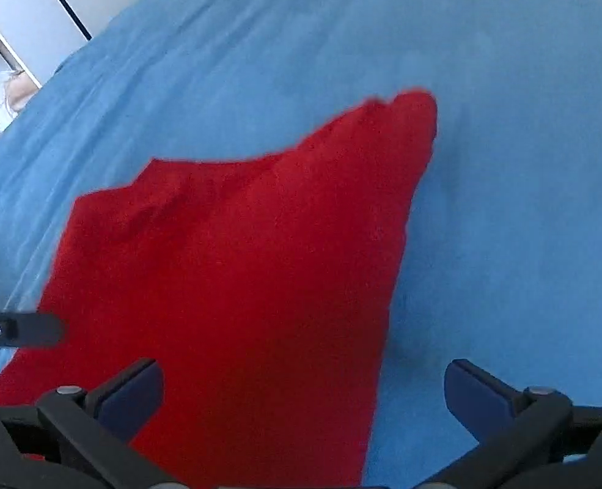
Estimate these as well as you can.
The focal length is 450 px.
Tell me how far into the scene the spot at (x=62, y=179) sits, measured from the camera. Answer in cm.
Looks like 39.8 centimetres.
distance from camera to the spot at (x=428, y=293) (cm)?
About 17.8 centimetres from the camera.
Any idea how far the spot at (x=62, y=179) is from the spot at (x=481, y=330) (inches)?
About 15.6 inches apart.
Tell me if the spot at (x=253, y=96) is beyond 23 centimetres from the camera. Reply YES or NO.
YES
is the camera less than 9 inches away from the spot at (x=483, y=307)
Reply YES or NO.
YES
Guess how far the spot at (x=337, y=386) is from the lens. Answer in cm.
It's roughly 16.7 centimetres from the lens.
